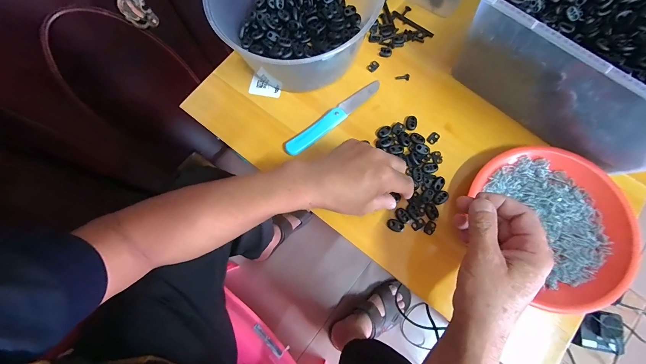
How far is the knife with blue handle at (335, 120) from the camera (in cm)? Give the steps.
Opposite edges: (286, 152), (379, 84)
Real size ≈ 16.6 cm
Size in pixels = √((379 − 286)² + (152 − 84)²) = 115 px
Focal length ≈ 280 px
Depth = focal length × real size ÷ size in pixels = 280 × 16.6 ÷ 115 = 40.4 cm
